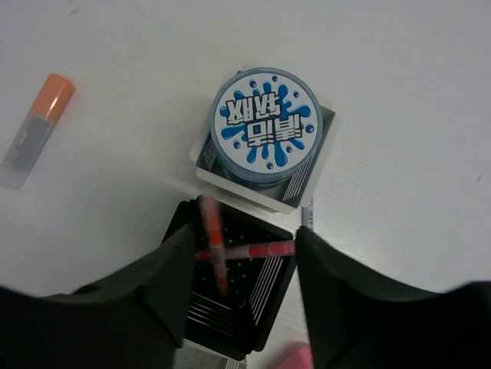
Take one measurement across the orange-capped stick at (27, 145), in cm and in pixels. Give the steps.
Physical size ≈ 11.9 cm
Edge pixels: (5, 186), (64, 77)
Size in the image = √((64 − 5)² + (186 − 77)²) = 124 px
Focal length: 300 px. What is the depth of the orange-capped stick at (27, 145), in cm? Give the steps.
Depth = focal length × physical size ÷ size in the image = 300 × 11.9 ÷ 124 = 28.8 cm
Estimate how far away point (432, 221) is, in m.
0.316
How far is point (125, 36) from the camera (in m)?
0.313
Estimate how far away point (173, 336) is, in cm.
10.4
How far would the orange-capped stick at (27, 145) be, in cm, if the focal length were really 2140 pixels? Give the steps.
Depth = focal length × physical size ÷ size in the image = 2140 × 11.9 ÷ 124 = 205.4 cm
